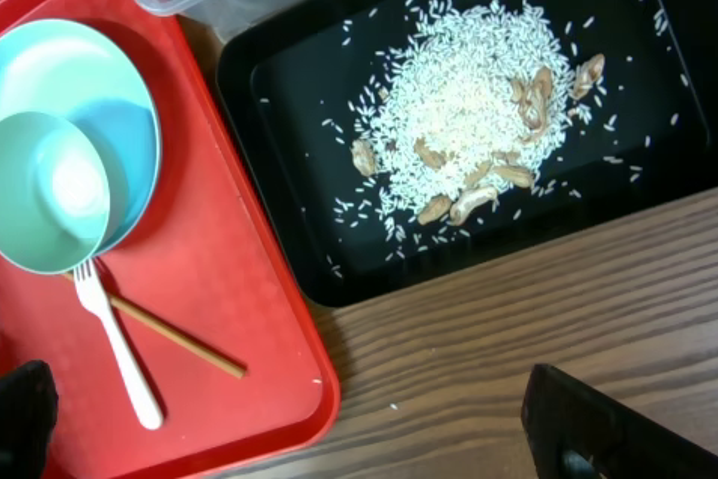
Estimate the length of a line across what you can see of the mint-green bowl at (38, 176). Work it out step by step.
Actual size: about 12.1 cm
Edge pixels: (22, 113), (59, 273)
Apparent size = sqrt((59 - 22)^2 + (273 - 113)^2) = 164 px
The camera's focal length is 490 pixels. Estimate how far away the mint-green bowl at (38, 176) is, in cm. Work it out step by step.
Distance from the camera = focal length * actual size / apparent size = 490 * 12.1 / 164 = 36.2 cm
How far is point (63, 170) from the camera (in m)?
0.39
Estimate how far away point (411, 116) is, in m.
0.32
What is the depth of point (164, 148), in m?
0.37
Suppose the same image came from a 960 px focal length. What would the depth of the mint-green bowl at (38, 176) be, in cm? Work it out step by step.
Distance from the camera = focal length * actual size / apparent size = 960 * 12.1 / 164 = 70.8 cm
